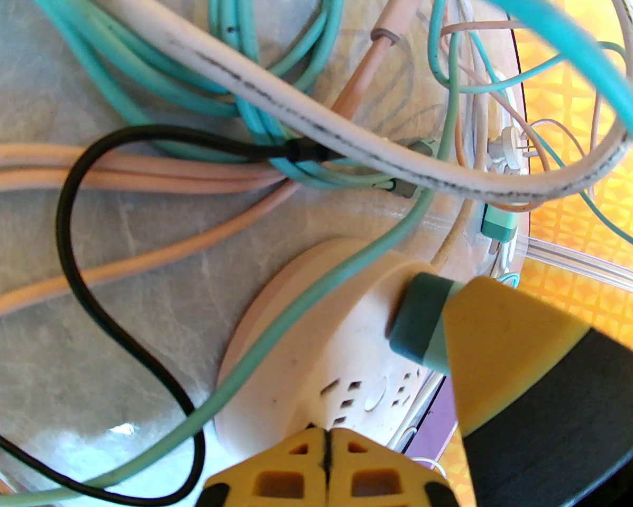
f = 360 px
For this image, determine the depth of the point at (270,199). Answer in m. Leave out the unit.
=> 0.092
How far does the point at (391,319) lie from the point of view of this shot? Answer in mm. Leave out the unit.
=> 103
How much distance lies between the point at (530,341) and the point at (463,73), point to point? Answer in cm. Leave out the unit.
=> 18.0
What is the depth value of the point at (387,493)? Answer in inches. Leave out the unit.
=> 2.7
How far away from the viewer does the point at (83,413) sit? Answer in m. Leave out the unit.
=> 0.064
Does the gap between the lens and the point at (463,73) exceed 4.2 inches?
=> yep
